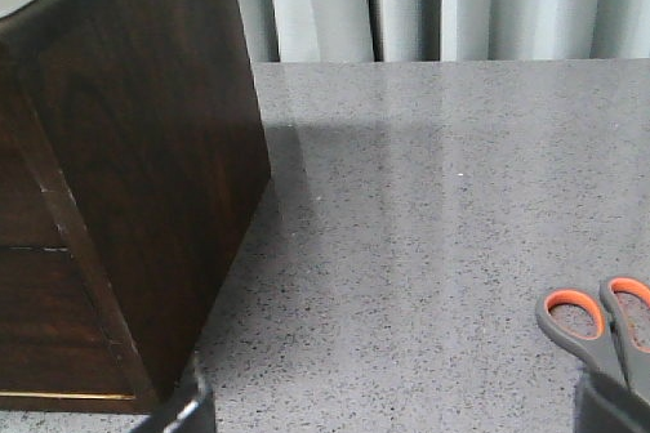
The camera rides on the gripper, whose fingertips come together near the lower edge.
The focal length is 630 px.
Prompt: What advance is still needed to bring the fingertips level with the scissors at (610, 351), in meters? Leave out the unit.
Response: 0.206

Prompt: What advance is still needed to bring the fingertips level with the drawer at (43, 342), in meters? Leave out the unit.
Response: 0.179

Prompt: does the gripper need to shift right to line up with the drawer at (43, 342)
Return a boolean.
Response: False

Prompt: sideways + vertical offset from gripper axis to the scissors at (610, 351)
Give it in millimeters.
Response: 120 to the right / 103 down

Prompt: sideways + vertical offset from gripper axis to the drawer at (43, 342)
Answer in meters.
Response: 0.170 to the left / 0.080 down

